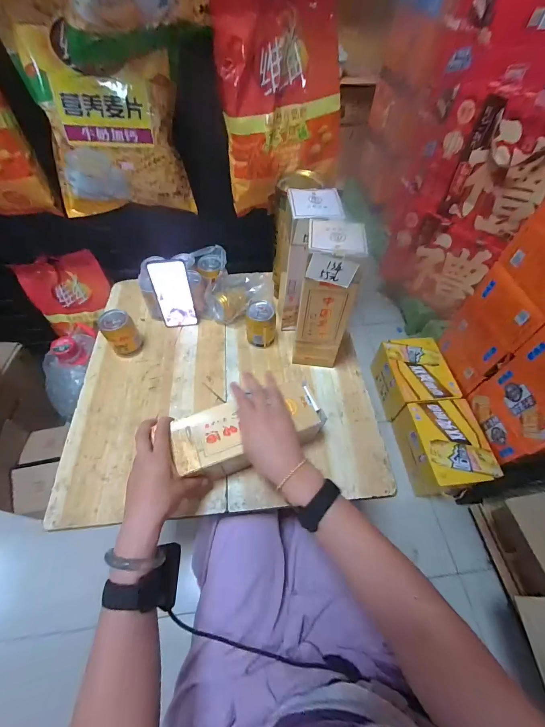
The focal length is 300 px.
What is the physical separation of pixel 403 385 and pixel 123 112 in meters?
1.047

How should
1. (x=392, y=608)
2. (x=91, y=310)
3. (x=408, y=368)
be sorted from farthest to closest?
(x=408, y=368), (x=91, y=310), (x=392, y=608)

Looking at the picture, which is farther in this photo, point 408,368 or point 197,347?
point 408,368

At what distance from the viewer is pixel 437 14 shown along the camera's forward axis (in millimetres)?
1086

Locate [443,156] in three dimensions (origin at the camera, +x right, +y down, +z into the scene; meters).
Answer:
(0.569, -0.689, 1.014)

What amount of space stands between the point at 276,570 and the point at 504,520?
765 millimetres

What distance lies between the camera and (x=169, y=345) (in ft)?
2.287

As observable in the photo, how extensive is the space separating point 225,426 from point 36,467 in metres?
0.781

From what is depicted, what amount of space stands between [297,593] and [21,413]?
0.956 metres

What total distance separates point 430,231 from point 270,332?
909 millimetres

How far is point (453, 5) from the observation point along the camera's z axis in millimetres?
1028

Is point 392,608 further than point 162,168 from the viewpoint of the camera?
No

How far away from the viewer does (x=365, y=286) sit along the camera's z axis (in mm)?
1663

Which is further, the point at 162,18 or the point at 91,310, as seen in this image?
the point at 91,310

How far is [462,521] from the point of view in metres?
0.959

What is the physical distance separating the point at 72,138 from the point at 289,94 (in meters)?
0.404

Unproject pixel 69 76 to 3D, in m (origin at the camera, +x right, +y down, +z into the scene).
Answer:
(-0.335, -0.472, 0.502)

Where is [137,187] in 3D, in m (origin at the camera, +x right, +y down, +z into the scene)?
(-0.276, -0.360, 0.624)

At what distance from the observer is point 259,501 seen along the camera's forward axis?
50.8cm

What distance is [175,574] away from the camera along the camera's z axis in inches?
15.93

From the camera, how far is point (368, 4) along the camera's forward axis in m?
1.464

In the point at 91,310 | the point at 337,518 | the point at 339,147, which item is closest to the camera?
the point at 337,518

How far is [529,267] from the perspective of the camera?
781 millimetres
